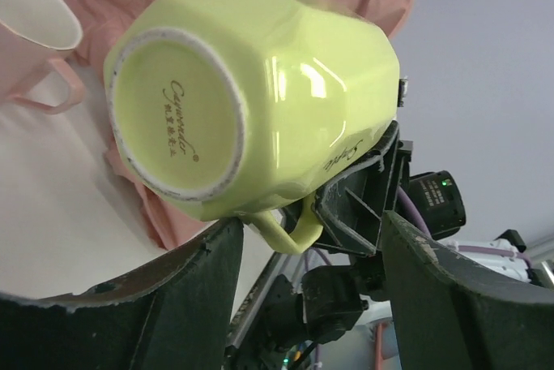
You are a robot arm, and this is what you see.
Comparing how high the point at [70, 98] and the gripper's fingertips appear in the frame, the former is higher.
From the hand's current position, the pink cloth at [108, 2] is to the left.
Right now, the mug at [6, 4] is 13.2 inches from the gripper tips.
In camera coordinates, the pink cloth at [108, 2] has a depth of 15.7 inches.
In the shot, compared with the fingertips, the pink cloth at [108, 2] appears higher.
